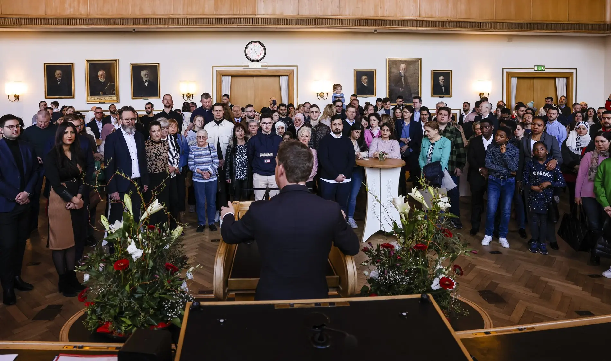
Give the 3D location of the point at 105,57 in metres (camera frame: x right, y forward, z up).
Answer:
(-5.04, 12.63, 3.12)

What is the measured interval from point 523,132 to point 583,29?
25.9ft

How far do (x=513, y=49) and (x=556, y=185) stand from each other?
29.4 ft

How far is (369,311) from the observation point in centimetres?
172

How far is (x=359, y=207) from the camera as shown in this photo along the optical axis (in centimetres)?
866

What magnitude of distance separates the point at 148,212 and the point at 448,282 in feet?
5.55

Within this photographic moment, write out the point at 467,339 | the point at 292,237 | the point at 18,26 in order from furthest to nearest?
the point at 18,26 > the point at 292,237 > the point at 467,339

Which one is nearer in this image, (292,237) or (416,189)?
(292,237)

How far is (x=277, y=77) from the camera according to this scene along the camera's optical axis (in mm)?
13211

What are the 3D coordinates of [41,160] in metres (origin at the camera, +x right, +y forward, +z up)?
(-3.55, 6.72, 0.27)

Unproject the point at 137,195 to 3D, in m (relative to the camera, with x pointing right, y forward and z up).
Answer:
(-1.91, 5.70, -0.18)

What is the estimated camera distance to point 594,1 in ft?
43.3

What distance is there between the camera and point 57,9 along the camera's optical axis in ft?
39.2

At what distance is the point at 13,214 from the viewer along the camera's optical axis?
440 centimetres

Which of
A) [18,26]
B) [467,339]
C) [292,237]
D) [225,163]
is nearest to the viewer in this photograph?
[467,339]

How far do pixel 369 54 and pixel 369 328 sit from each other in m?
12.2

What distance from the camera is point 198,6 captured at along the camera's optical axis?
12.1m

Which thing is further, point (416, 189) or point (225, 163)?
point (225, 163)

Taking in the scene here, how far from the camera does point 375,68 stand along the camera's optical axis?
13.2 metres

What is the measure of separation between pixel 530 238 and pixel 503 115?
3345 millimetres

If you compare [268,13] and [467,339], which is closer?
[467,339]

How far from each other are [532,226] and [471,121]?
4505 mm

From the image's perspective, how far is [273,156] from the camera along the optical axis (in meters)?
6.84
